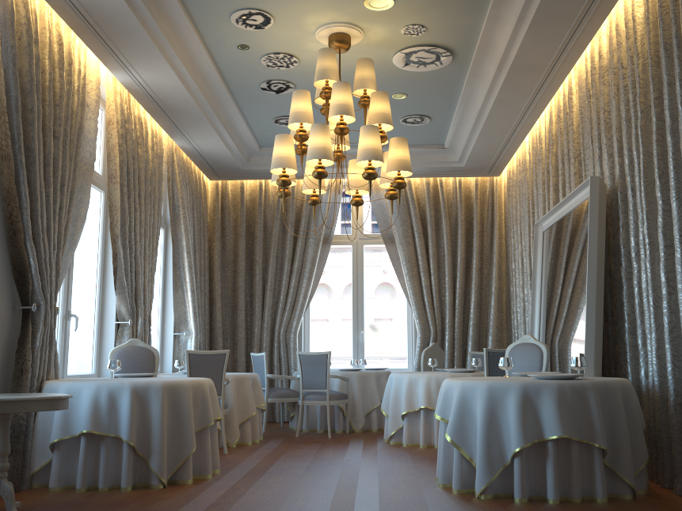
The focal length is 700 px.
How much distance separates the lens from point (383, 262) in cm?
1868

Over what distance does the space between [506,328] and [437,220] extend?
2.16 meters

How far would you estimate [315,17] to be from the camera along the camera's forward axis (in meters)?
6.89

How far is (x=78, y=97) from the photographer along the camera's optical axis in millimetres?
6917

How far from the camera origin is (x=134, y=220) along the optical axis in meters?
8.40

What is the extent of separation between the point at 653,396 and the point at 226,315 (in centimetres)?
773

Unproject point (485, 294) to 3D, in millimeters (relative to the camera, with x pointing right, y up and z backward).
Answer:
(2442, -660, -11794)

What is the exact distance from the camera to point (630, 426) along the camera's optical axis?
205 inches

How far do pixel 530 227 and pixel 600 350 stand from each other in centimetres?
423

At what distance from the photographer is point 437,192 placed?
12.1 meters

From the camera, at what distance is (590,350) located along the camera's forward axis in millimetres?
6069

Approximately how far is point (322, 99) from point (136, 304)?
3.44m

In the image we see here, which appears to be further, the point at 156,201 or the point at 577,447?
the point at 156,201

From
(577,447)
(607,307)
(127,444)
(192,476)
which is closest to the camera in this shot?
(577,447)

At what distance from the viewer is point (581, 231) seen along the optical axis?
6.78m

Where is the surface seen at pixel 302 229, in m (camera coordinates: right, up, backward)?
(-0.65, 0.44, -11.87)

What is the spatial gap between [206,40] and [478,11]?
9.27 feet

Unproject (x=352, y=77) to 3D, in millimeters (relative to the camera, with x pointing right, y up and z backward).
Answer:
(143, 2122, -8359)

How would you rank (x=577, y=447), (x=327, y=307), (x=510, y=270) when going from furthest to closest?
(x=327, y=307)
(x=510, y=270)
(x=577, y=447)

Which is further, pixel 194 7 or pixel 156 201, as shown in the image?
pixel 156 201

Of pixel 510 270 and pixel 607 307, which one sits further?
pixel 510 270

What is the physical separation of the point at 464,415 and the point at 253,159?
7012 mm

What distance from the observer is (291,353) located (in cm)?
1143
